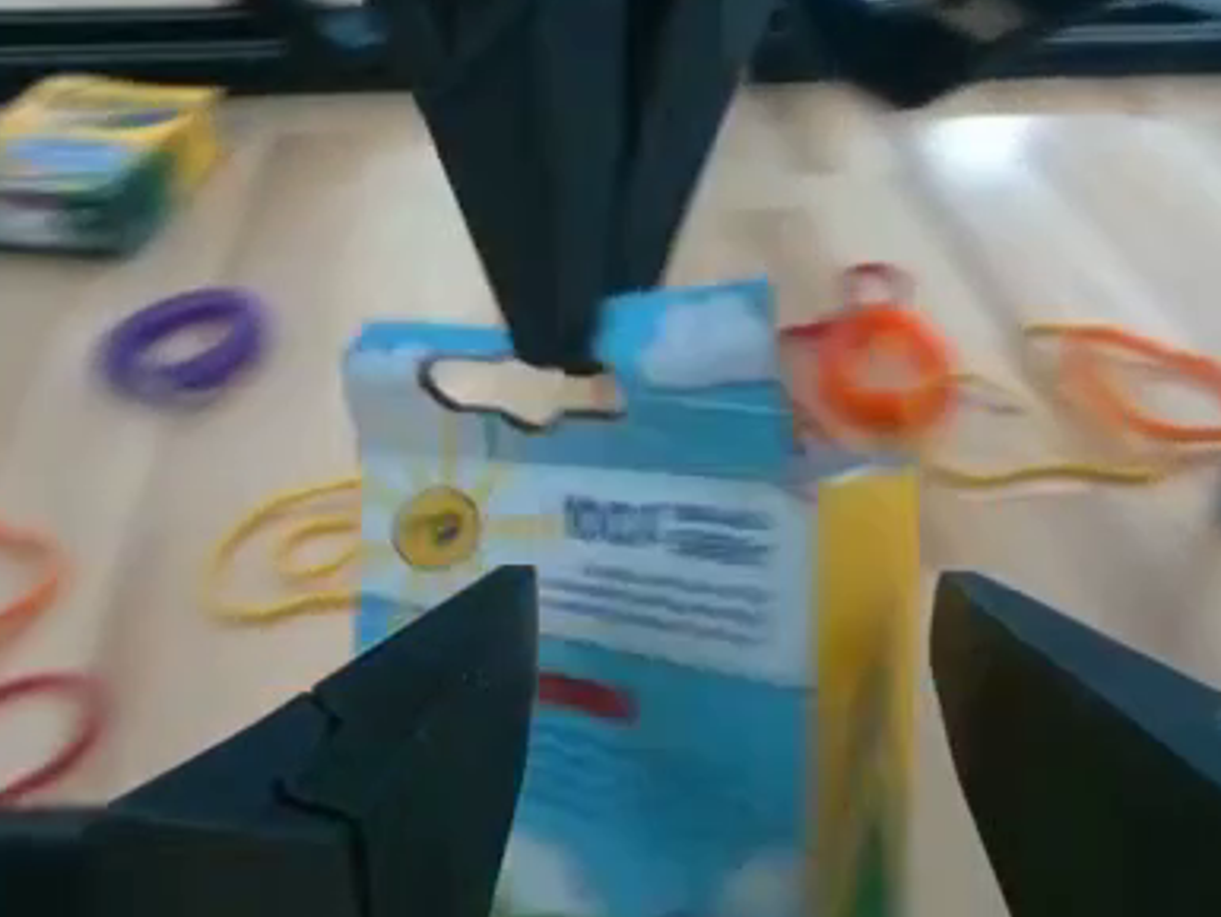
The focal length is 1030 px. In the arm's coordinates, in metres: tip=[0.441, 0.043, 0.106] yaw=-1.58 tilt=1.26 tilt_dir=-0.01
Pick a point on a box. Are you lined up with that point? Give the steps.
Box: pixel (84, 166)
Spot straight below the gripper: (756, 606)
Error right in the picture ≈ -0.226 m
Error up in the picture ≈ 0.288 m
Picture right, in the arm's axes = (cos(yaw), sin(yaw)) = (cos(-1.58), sin(-1.58)) = (-0.009, -1.000)
Picture up, in the arm's axes = (-sin(yaw), cos(yaw)) = (1.000, -0.009)
Move = error right · picture right + error up · picture up = -0.226 · (-0.009, -1.000) + 0.288 · (1.000, -0.009) = (0.290, 0.223) m
New position = tip + move = (0.441, 0.043) + (0.290, 0.223) = (0.731, 0.266) m
Length of the move = √(0.290² + 0.223²) = 0.366 m
Lined up (within 0.02 m)? 0.366 ≥ 0.02, so no
